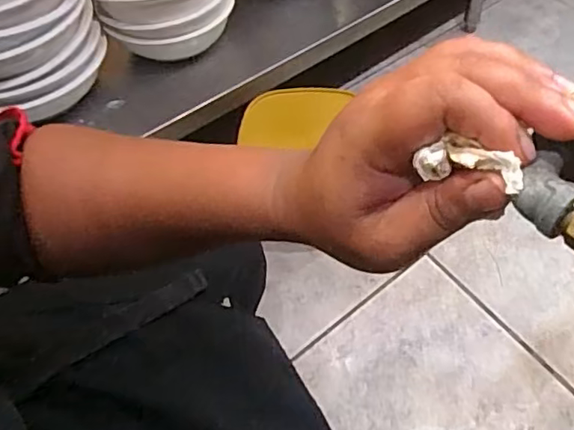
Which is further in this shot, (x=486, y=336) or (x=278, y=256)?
(x=278, y=256)

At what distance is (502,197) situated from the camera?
0.642 feet

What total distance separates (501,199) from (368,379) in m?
0.696

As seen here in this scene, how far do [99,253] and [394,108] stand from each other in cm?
21.5

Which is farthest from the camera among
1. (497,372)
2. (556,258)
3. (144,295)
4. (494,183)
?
(556,258)

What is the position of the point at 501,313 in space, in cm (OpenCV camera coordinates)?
(35.0, 16.2, 88.2)

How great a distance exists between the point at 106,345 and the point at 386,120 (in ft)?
1.360

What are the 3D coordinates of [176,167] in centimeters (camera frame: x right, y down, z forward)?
(-6.2, -2.8, 32.8)

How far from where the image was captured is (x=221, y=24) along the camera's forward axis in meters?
0.943

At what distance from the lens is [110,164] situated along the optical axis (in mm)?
346

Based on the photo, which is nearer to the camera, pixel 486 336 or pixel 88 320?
pixel 88 320

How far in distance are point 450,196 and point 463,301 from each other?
2.422 feet

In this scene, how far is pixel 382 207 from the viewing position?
0.229 metres

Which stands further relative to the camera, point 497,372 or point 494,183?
point 497,372

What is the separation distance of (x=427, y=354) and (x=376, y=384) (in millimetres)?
91

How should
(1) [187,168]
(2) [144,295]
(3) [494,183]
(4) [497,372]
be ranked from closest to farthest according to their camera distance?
(3) [494,183] → (1) [187,168] → (2) [144,295] → (4) [497,372]

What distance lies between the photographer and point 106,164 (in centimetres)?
34.7

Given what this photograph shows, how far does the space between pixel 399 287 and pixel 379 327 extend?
77mm

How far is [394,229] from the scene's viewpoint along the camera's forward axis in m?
0.225

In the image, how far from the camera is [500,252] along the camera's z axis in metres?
0.930

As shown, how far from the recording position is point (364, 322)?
891 millimetres

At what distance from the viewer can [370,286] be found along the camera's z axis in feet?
3.038

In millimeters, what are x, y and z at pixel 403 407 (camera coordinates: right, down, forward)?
(172, 278, 822)
